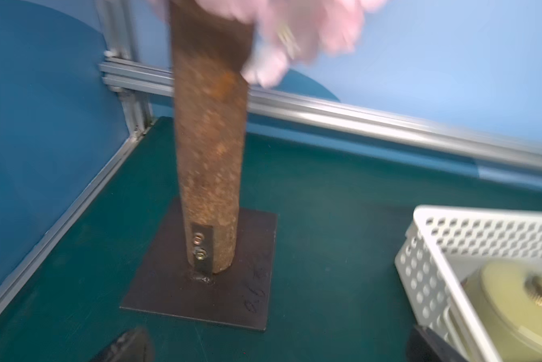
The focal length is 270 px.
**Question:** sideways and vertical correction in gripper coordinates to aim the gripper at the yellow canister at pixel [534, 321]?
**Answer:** Go 19.3 cm to the right and 9.4 cm down.

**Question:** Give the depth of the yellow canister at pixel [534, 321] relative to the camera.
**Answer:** 20.3 cm or so.

